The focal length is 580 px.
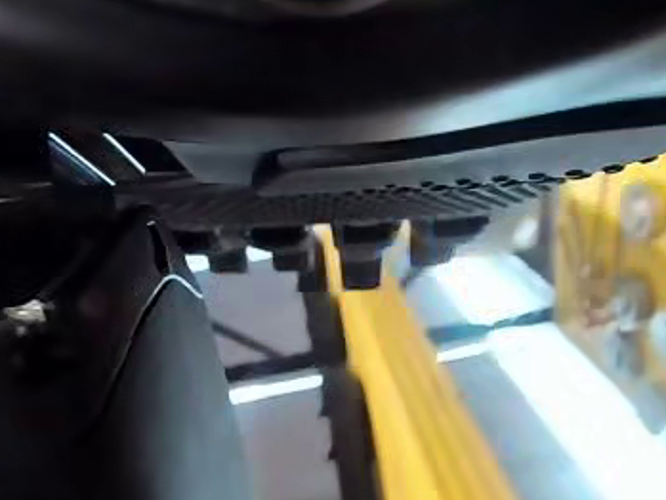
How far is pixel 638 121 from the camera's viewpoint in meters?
0.067

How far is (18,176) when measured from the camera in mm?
59

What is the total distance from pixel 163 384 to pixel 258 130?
31 millimetres

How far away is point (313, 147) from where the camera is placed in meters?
0.067

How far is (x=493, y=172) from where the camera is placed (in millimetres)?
77

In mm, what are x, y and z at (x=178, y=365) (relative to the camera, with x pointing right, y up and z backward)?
(-20, -15, -70)

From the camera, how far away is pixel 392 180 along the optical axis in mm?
76

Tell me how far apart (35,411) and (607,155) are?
70 mm

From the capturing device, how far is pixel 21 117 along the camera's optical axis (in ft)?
0.182

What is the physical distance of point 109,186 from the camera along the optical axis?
2.60 inches

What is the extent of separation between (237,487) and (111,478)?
3.6cm

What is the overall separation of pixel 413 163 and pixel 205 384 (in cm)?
4.1

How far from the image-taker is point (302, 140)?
0.197 ft

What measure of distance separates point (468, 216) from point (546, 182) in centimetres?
1.8

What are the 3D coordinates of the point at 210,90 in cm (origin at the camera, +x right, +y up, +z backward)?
(-1.1, 1.4, -5.4)

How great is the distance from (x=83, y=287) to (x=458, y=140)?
1.69 inches

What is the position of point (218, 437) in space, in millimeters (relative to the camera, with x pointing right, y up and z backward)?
(-16, -27, -80)

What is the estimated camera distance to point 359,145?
0.068 meters
